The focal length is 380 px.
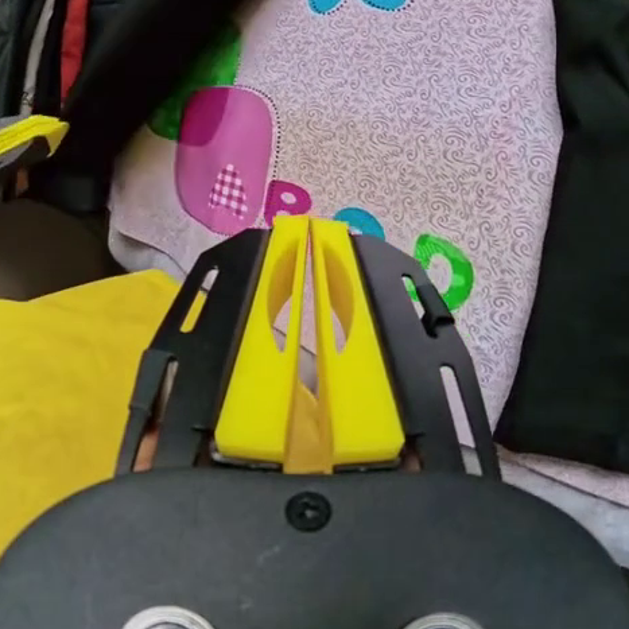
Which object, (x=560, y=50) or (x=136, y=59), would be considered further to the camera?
(x=136, y=59)

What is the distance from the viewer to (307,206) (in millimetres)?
265

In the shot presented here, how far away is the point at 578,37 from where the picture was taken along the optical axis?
0.434 feet

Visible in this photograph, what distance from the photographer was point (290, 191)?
0.27 m

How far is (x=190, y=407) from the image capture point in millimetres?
68

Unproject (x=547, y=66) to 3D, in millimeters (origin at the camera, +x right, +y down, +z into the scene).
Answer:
(133, -126, 154)

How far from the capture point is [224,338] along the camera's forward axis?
0.08 meters

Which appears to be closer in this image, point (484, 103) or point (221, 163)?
point (484, 103)

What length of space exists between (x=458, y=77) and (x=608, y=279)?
14.2 centimetres

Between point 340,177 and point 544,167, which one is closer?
point 544,167

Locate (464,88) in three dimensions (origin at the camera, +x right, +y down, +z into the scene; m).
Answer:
(0.091, -0.127, 0.185)

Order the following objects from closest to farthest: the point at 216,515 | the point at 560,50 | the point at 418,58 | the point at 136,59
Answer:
the point at 216,515
the point at 560,50
the point at 418,58
the point at 136,59

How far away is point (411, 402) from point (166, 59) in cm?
37.5

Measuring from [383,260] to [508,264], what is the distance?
0.425 ft

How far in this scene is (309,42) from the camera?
23.3 cm

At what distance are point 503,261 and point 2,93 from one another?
1.910ft

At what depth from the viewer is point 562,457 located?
19.4cm

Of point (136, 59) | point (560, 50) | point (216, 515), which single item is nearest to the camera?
point (216, 515)

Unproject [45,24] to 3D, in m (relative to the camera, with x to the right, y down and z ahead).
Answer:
(-0.361, -0.356, 0.312)

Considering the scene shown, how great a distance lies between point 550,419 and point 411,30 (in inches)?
9.90

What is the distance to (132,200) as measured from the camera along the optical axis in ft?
1.33

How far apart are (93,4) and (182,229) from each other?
368mm

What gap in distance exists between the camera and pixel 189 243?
359 mm
